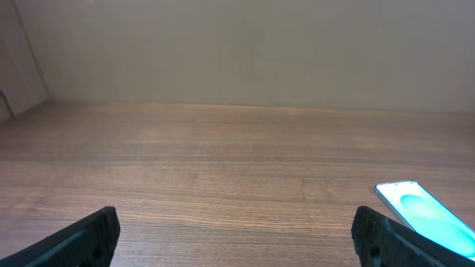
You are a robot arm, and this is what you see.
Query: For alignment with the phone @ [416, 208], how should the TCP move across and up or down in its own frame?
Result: right by 0.242 m, down by 0.159 m
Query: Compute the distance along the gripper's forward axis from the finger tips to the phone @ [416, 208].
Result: 0.174 m
